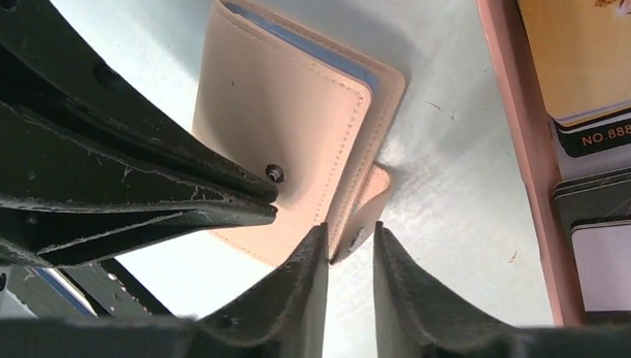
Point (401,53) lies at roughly 15.8 cm from the camera.
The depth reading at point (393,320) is 7.5 cm.
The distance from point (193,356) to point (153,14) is 19.6 cm.
